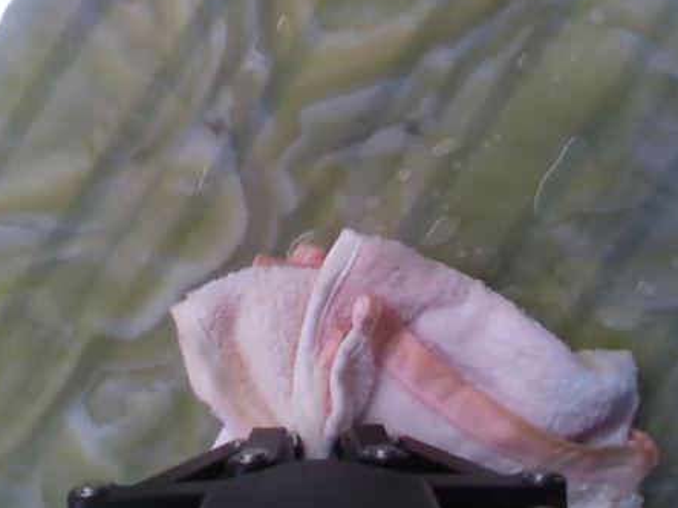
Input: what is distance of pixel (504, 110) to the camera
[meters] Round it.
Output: around 0.29 m
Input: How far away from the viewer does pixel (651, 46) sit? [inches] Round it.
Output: around 11 in
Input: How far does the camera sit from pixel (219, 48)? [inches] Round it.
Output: around 11 in
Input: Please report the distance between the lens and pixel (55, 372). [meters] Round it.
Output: around 0.29 m
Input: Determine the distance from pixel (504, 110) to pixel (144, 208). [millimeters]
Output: around 156 mm
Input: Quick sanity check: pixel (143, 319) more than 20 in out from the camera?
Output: nope
